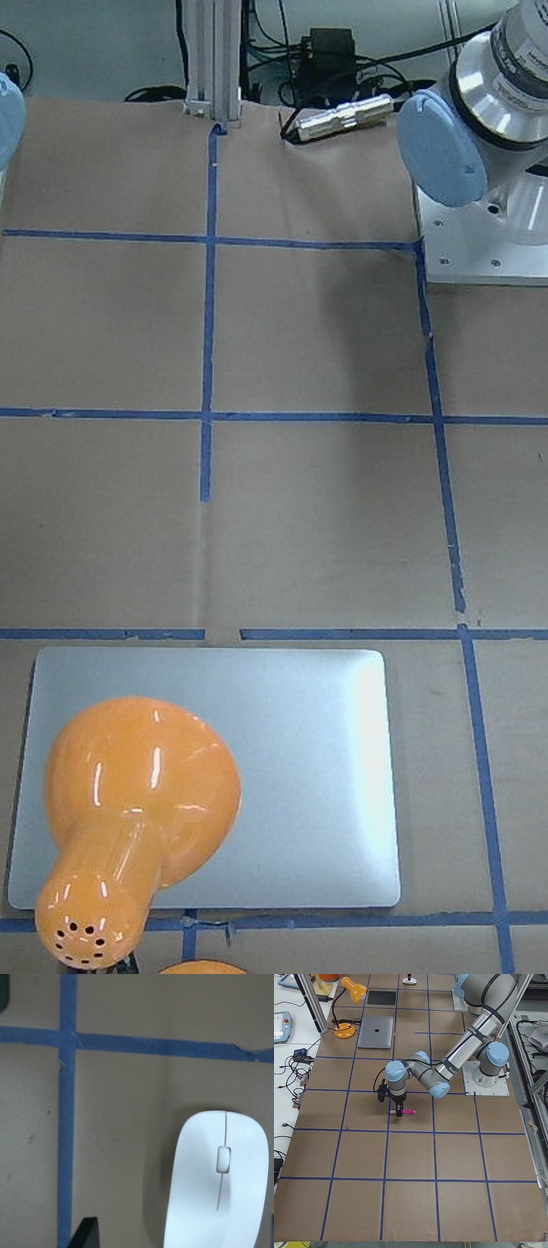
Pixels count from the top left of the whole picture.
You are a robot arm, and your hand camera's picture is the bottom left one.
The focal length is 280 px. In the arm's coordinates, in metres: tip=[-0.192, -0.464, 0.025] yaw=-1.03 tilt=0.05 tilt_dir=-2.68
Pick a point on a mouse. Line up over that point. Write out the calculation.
Mouse: pixel (219, 1187)
Going straight down, the gripper lands at: (181, 1209)
Error right in the image ≈ 0.024 m
Error up in the image ≈ 0.015 m
Image right, in the arm's axes = (cos(yaw), sin(yaw)) = (cos(-1.03), sin(-1.03)) = (0.515, -0.857)
Image up, in the arm's axes = (-sin(yaw), cos(yaw)) = (0.857, 0.515)
Move = error right * image right + error up * image up = 0.024 * (0.515, -0.857) + 0.015 * (0.857, 0.515) = (0.025, -0.013) m
New position = tip + move = (-0.192, -0.464) + (0.025, -0.013) = (-0.167, -0.477) m
Distance to move = sqrt(0.025^2 + (-0.013)^2) = 0.028 m
Lined up before moving (within 0.02 m)? 0.028 >= 0.02, so no
